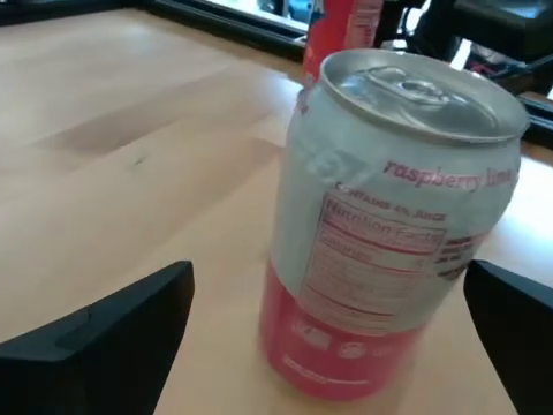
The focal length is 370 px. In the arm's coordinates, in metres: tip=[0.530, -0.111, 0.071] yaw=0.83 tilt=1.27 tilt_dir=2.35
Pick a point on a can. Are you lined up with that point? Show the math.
Can: at (399, 173)
Going straight down, the gripper lands at: (323, 276)
Gap right in the image: about 0.008 m
Gap up in the image: about -0.003 m
Image right, in the arm's axes = (cos(yaw), sin(yaw)) = (cos(0.83), sin(0.83)) = (0.675, 0.738)
Image up, in the arm's axes = (-sin(yaw), cos(yaw)) = (-0.738, 0.675)
Move = gap right * image right + gap up * image up = 0.008 * (0.675, 0.738) + (-0.003) * (-0.738, 0.675) = (0.008, 0.004) m
New position = tip + move = (0.530, -0.111) + (0.008, 0.004) = (0.538, -0.107) m
Distance to move = sqrt(0.008^2 + 0.004^2) = 0.009 m
Lined up (within 0.02 m)? 0.009 < 0.02, so yes
